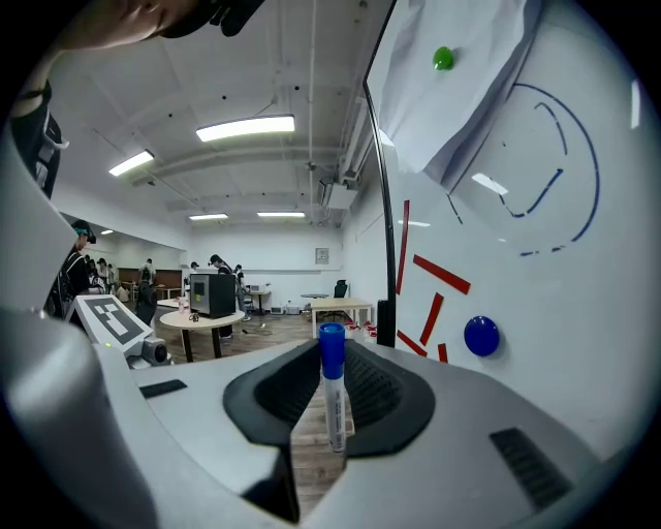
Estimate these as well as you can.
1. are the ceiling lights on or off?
switched on
2. Tell me the distance from the camera to pixel 338,217. I need it in meters. Format: JSON
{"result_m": 4.9}
3. Please tell me the depth of pixel 374,247 as seen from the camera. I need it in meters. Format: JSON
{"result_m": 2.6}
4. How far away does pixel 222,186 sit from the point where this was shot, in meters? Format: JSON
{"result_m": 3.3}
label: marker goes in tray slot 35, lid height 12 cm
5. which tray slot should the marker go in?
the marker should go in tray slot 35.
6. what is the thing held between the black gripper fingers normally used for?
it's a marker, used for writing or drawing on a whiteboard.
7. What's the depth to the blue cap at 332,352, in meters? Format: JSON
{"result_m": 0.1}
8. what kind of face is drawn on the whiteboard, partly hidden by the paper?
a smiley face
